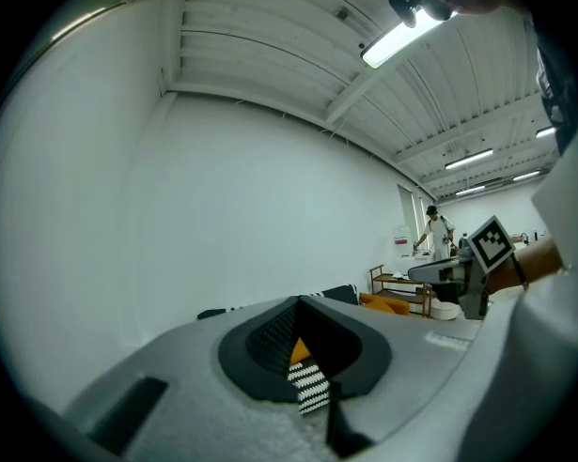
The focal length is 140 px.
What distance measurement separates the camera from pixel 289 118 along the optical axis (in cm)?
149.5

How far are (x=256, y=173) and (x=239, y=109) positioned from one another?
0.844 metres

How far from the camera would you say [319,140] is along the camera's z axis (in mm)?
1640

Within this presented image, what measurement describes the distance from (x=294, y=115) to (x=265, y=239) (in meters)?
1.637

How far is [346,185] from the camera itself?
5.650 ft

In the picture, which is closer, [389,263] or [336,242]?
[336,242]

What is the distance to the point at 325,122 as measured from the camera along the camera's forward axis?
148.0 cm

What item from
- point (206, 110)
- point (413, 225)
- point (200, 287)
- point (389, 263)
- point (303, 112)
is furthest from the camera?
point (413, 225)

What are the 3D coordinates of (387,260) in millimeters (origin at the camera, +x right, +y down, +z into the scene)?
(1559, 479, 1945)

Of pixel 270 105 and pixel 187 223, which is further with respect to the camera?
pixel 270 105

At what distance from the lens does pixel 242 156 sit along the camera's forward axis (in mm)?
1191

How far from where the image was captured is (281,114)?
1452 mm

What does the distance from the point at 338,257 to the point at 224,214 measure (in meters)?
1.230

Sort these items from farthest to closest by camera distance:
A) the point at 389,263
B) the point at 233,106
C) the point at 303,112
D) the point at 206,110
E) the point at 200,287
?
1. the point at 389,263
2. the point at 303,112
3. the point at 233,106
4. the point at 206,110
5. the point at 200,287

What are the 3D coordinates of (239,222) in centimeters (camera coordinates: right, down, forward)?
(-40.6, -7.2, 112.0)

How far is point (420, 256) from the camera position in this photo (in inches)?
76.15

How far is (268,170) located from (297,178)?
1.037ft

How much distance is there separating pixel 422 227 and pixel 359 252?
3304mm

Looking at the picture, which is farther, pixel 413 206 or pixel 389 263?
pixel 413 206

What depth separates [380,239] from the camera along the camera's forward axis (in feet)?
6.238

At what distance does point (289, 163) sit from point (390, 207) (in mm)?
1999

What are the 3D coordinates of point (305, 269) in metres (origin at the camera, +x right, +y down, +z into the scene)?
(0.160, 0.363, 1.316)

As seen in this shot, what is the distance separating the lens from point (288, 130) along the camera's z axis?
1454 millimetres
